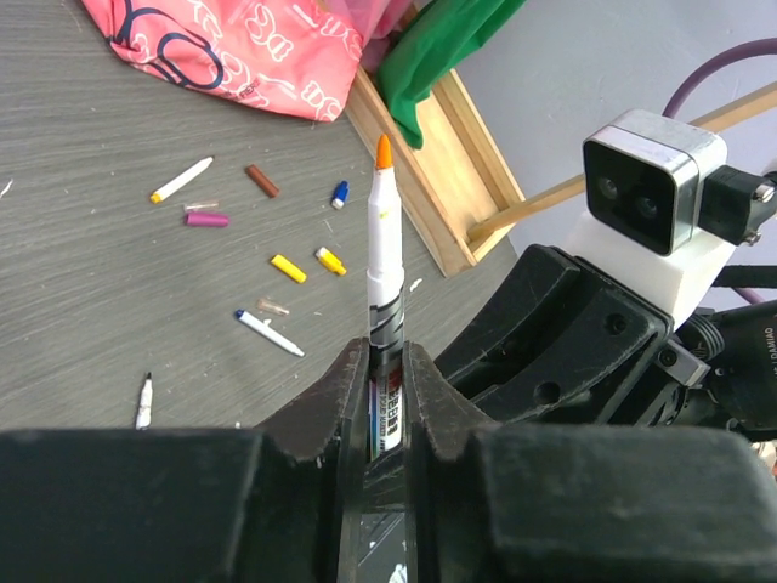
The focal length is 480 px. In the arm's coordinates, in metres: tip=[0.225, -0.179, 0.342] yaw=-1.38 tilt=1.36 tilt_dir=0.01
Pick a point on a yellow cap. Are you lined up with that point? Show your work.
Yellow cap: at (279, 260)
Spot straight below the gripper: (123, 439)
Gap right in the picture ≈ 0.111 m
Gap up in the picture ≈ 0.193 m
Picture right, in the arm's axes = (cos(yaw), sin(yaw)) = (cos(-1.38), sin(-1.38)) = (0.190, -0.982)
Picture up, in the arm's axes = (-sin(yaw), cos(yaw)) = (0.982, 0.190)
Move = gap right × picture right + gap up × picture up = 0.111 × (0.190, -0.982) + 0.193 × (0.982, 0.190) = (0.211, -0.072) m
Target = tip + move = (0.225, -0.179) + (0.211, -0.072) = (0.436, -0.251) m
Length of the move = √(0.211² + (-0.072)²) = 0.223 m
Lined up (within 0.02 m)? 0.223 ≥ 0.02, so no
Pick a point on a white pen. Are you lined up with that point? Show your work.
White pen: at (200, 167)
Spot straight below the gripper: (123, 439)
Gap right in the picture ≈ 0.013 m
Gap up in the picture ≈ 0.265 m
Picture right, in the arm's axes = (cos(yaw), sin(yaw)) = (cos(-1.38), sin(-1.38)) = (0.190, -0.982)
Picture up, in the arm's axes = (-sin(yaw), cos(yaw)) = (0.982, 0.190)
Move = gap right × picture right + gap up × picture up = 0.013 × (0.190, -0.982) + 0.265 × (0.982, 0.190) = (0.263, 0.038) m
Target = tip + move = (0.225, -0.179) + (0.263, 0.038) = (0.488, -0.141) m
Length of the move = √(0.263² + 0.038²) = 0.266 m
Lined up (within 0.02 m)? 0.266 ≥ 0.02, so no
